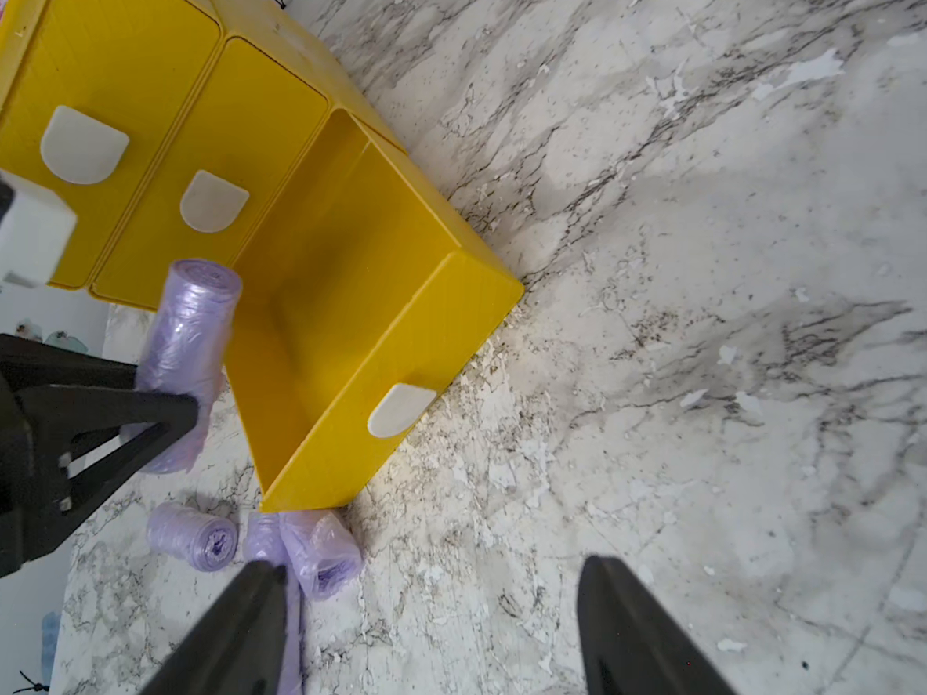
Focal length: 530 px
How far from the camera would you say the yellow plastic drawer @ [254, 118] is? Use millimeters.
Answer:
315 millimeters
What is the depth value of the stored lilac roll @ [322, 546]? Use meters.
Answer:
0.305 meters
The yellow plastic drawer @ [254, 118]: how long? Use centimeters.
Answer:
18.0 centimeters
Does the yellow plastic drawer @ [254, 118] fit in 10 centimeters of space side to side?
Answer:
yes
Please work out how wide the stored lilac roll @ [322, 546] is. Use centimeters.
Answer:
3.8 centimeters
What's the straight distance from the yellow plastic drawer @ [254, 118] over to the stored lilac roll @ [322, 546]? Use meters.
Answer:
0.238 meters
